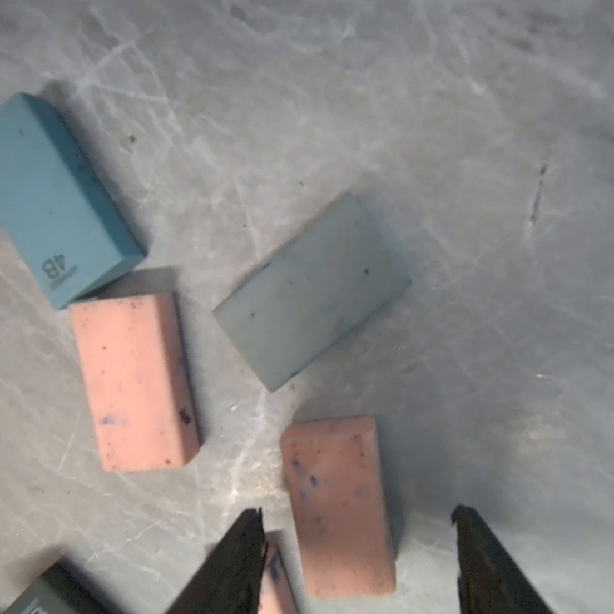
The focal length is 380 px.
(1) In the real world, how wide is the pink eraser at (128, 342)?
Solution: 26 millimeters.
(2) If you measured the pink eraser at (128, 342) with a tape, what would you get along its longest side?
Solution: 44 millimeters.
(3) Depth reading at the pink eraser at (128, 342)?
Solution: 96 millimeters.
